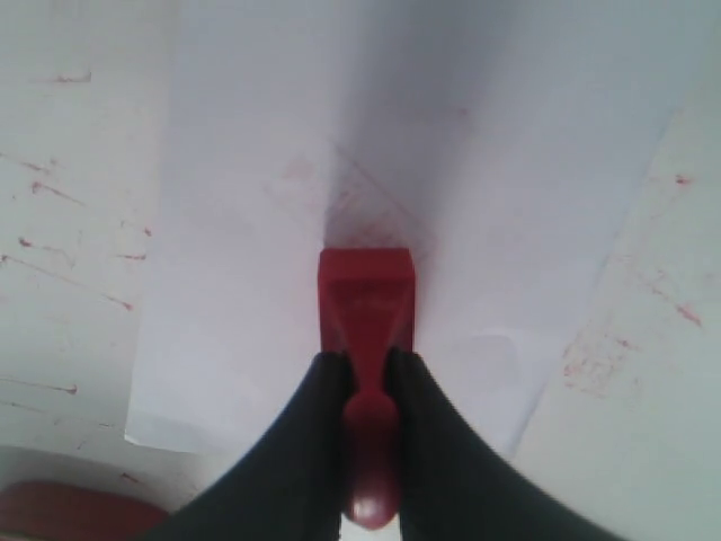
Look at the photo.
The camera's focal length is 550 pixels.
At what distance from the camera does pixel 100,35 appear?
Looks like 137mm.
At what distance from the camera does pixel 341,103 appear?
Looks like 138mm.
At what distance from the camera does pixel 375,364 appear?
Looks like 105mm.
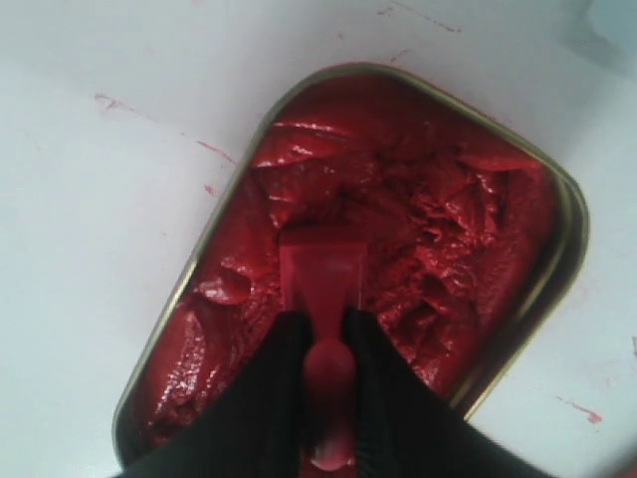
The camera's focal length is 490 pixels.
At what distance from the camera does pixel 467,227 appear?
Looks like 120mm.
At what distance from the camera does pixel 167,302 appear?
Looks like 164mm.
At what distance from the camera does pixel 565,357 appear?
Looks like 159mm.
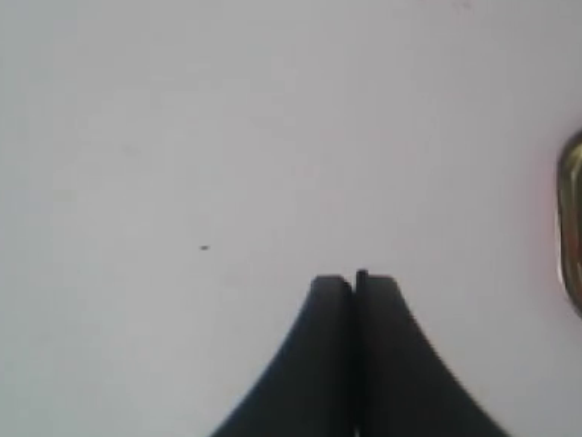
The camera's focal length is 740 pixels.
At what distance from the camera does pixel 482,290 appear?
Looks like 291mm.
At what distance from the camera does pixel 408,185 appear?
Looks like 296mm.
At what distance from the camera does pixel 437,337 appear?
Looks like 293mm.
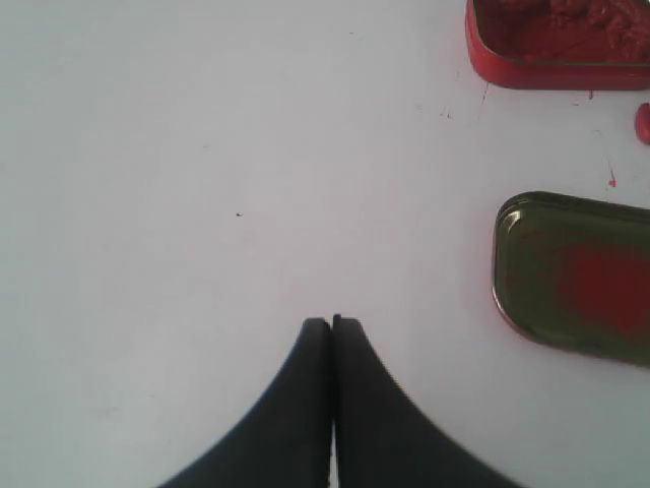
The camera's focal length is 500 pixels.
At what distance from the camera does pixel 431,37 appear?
Looks like 340mm.
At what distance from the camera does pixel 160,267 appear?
Looks like 256mm.
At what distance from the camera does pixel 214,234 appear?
Looks like 266mm.
